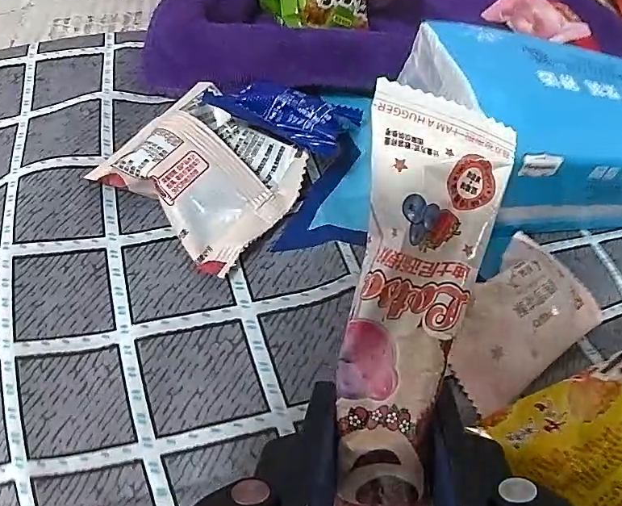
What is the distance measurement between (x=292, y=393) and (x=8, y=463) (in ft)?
0.313

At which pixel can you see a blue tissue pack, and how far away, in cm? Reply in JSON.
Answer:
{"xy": [559, 122], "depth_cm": 16.9}

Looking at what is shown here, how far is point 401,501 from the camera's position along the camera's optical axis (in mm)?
95

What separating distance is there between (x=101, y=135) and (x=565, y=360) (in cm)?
21.4

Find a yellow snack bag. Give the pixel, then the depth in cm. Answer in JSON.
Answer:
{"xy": [598, 421], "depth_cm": 11.9}

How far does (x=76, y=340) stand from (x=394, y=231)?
0.113 meters

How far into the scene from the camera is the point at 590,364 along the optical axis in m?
0.172

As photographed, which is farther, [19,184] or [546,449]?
[19,184]

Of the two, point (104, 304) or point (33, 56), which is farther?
point (33, 56)

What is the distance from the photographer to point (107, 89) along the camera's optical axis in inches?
8.35

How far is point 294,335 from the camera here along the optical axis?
0.542 ft

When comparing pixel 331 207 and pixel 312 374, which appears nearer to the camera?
pixel 312 374

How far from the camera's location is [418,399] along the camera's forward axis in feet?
0.318

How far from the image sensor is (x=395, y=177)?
0.097 meters

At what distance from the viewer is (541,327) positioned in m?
0.165

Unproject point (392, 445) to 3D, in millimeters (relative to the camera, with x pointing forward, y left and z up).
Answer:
(96, -16, -40)

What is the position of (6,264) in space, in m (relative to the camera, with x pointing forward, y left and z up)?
(0.159, 0.113, -0.003)

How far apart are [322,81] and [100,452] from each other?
0.580ft

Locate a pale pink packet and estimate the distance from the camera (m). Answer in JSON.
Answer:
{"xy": [526, 323], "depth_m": 0.164}

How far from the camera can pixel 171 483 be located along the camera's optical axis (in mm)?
129

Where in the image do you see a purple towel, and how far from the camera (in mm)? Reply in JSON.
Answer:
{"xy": [227, 26], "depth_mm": 197}
